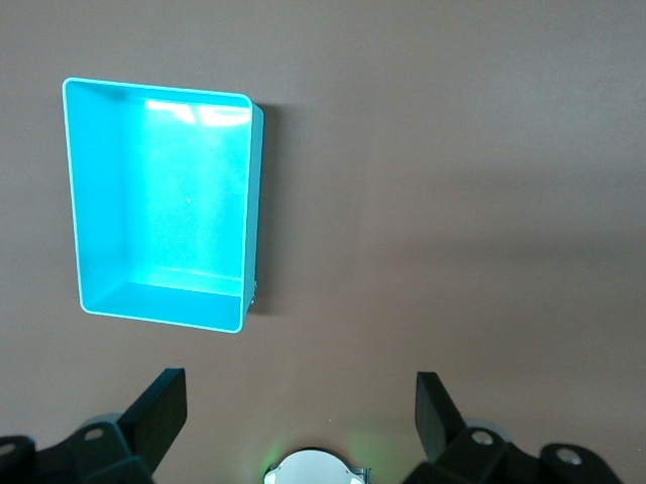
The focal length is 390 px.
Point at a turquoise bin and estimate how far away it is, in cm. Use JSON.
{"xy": [165, 158], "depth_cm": 59.9}
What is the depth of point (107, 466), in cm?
9.0
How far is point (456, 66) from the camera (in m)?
0.53
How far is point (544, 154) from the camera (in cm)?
55.5
